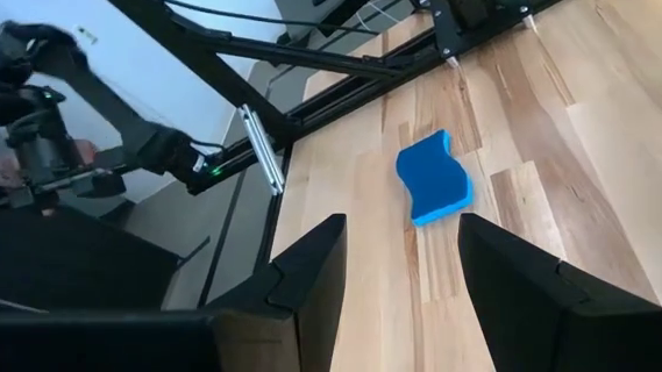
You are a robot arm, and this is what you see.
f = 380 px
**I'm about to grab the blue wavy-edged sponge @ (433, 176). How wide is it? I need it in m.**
0.063 m

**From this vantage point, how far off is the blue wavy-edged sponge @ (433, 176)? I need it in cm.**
41.2 cm

